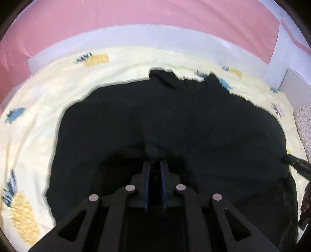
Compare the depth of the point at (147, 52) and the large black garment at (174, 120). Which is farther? point at (147, 52)
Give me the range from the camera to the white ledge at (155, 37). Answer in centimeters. 43.0
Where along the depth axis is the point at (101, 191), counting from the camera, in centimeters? 10.7
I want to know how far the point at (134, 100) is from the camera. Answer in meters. 0.204
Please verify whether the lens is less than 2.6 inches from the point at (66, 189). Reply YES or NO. NO.
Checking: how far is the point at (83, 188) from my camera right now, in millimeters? 106
